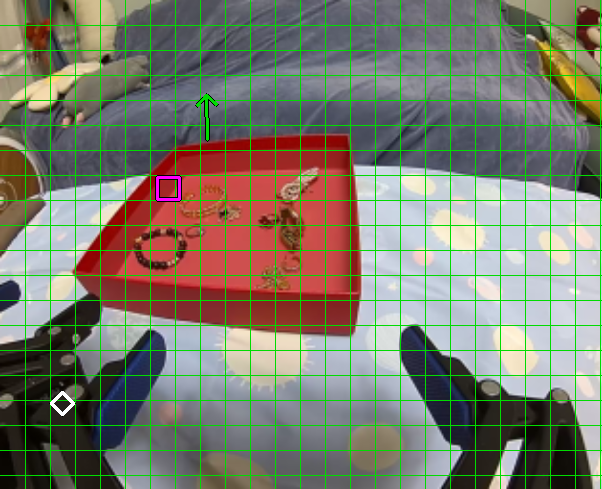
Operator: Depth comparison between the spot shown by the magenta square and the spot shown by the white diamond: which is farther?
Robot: The spot shown by the magenta square
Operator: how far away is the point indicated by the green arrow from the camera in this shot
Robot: ~0.788 metres
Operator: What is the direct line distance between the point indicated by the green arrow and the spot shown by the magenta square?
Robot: ~0.597 metres
